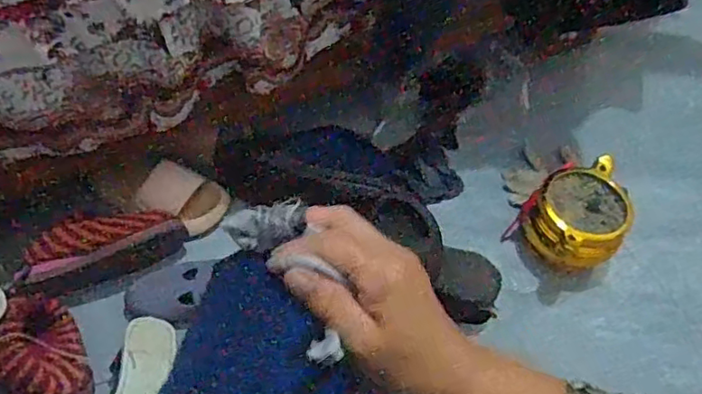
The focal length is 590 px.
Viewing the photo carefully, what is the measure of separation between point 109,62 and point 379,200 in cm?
43.9

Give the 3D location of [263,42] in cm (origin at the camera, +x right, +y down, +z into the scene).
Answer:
(-11.0, -19.4, 73.3)

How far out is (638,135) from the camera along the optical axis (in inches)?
42.80

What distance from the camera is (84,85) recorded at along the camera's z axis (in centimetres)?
68.5

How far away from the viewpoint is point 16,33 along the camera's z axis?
597 mm

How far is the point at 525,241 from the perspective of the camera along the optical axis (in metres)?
0.930

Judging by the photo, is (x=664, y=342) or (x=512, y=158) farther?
(x=512, y=158)

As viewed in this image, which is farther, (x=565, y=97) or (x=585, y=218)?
(x=565, y=97)

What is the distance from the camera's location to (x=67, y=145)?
0.745 meters

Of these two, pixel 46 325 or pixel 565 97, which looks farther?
pixel 565 97

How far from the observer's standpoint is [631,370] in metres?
0.862

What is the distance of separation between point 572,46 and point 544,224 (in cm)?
41.1

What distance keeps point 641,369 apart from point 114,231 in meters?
0.777

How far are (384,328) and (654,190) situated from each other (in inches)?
36.64

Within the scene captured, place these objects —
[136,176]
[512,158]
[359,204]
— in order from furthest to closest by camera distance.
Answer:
[512,158]
[359,204]
[136,176]

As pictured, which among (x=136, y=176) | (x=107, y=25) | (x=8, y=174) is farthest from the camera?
(x=136, y=176)

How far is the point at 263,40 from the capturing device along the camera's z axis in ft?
2.400

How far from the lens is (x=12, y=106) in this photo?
0.659 metres

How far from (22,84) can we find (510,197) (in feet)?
2.437

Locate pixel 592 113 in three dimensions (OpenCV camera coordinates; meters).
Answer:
(0.443, -0.154, 1.096)

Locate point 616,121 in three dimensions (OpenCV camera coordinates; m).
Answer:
(0.484, -0.138, 1.089)

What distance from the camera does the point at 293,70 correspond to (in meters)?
0.817

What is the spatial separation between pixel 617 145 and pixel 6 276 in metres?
1.004
